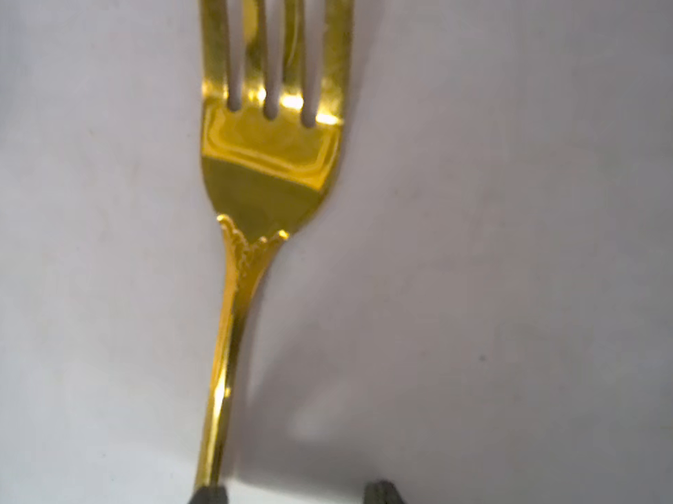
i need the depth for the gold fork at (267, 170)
Approx. 3 in.
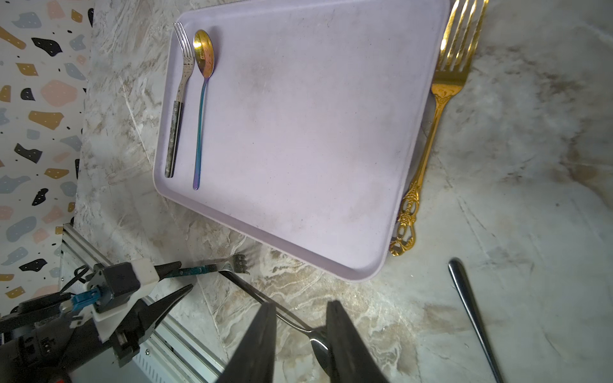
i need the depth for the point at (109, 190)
Approx. 18 in.
